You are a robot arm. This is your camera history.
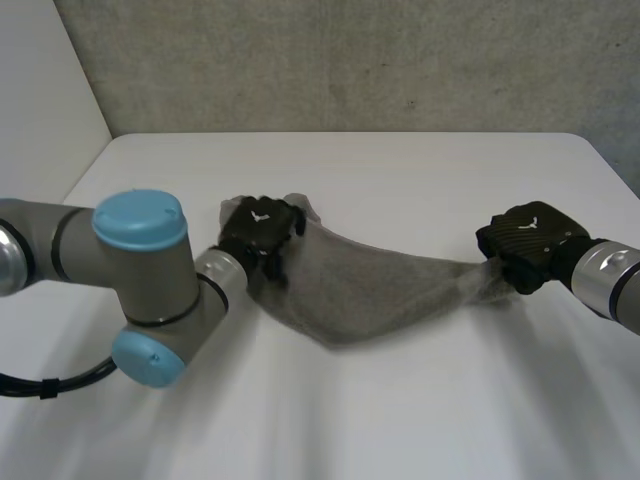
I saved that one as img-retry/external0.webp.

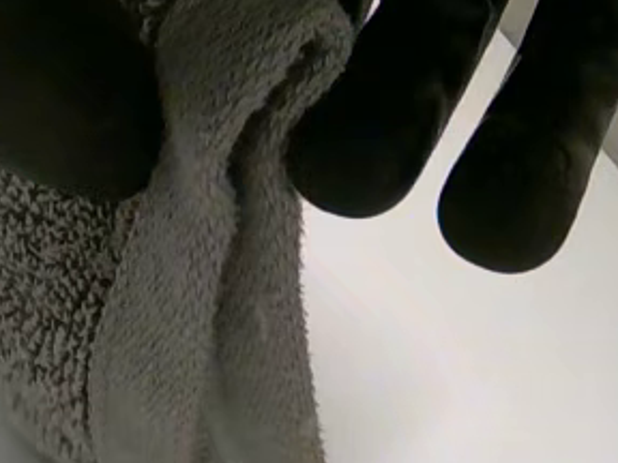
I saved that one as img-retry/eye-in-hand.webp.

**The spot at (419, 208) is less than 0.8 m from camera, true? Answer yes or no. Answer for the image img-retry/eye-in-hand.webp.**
yes

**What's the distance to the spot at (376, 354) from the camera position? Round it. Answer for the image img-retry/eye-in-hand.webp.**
Maybe 0.31 m.

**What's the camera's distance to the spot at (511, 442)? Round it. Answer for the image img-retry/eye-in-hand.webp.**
It's roughly 0.33 m from the lens.

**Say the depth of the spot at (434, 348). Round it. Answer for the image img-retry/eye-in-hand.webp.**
About 0.34 m.

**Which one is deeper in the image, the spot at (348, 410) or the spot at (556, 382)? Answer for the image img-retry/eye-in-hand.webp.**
Looks like the spot at (556, 382).

